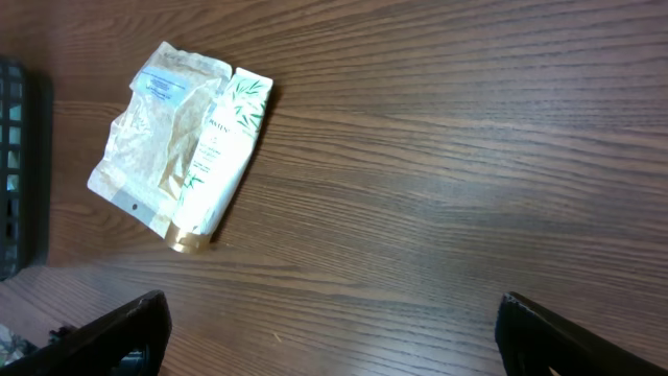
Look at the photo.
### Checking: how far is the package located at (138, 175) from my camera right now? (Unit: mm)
424 millimeters

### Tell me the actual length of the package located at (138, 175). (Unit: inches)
8.6 inches

